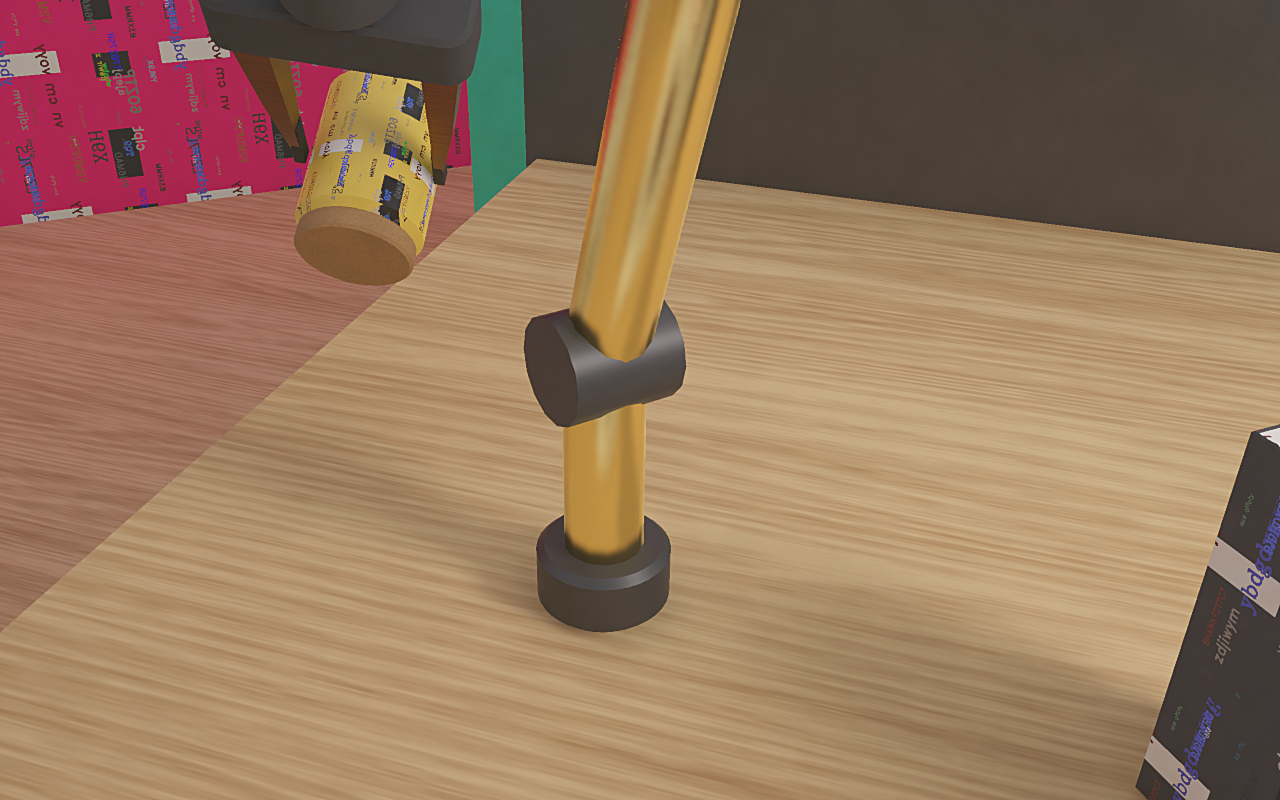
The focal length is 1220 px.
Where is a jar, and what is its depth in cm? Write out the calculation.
Location: (367, 181)
Edge pixels: (308, 165), (434, 193)
Size in pixels = √((434 − 308)² + (193 − 165)²) = 129 px
Actual size ≈ 8.0 cm
Depth = focal length × actual size / size in pixels = 1220 × 8.0 / 129 = 75.7 cm
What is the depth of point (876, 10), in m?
1.050
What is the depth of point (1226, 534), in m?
0.463
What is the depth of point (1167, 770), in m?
0.518
